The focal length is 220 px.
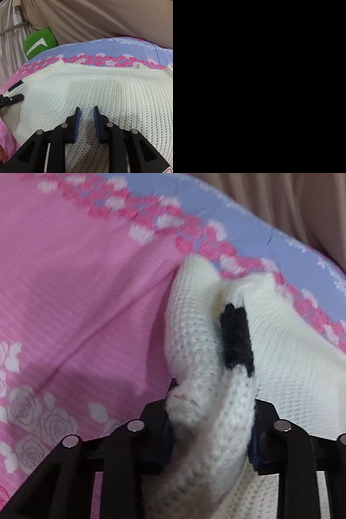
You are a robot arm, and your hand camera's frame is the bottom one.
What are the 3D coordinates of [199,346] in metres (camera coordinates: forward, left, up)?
(0.119, -0.014, 0.000)

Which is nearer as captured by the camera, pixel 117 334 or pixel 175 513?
pixel 175 513

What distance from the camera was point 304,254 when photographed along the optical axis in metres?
0.345

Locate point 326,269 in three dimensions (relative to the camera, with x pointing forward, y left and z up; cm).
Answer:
(35.5, -31.0, 15.4)

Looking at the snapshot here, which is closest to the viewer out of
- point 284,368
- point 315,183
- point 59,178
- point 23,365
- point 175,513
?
point 175,513

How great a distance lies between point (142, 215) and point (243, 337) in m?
0.237

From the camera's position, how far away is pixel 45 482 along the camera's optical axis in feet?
0.186

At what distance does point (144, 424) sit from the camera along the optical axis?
8.4 centimetres

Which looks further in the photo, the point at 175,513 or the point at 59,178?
the point at 59,178

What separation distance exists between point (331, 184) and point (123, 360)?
50.9 centimetres

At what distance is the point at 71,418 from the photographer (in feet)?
0.393

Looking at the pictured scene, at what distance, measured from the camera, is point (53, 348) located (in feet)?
0.448

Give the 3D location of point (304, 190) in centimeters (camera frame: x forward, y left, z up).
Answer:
(34.2, -28.3, 34.6)

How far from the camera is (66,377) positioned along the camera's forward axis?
0.131 metres

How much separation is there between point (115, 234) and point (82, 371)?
163mm

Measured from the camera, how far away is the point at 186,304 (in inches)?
5.75

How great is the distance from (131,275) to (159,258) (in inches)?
1.66

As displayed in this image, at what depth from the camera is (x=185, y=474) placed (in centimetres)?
7.8

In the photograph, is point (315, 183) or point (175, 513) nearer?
point (175, 513)

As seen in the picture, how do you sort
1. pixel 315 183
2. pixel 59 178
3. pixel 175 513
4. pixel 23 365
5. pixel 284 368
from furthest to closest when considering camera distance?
pixel 315 183 > pixel 59 178 > pixel 284 368 > pixel 23 365 > pixel 175 513

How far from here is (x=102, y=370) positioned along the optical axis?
14.2 cm

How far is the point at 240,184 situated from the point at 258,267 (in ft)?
1.024

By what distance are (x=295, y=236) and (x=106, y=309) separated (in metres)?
0.522
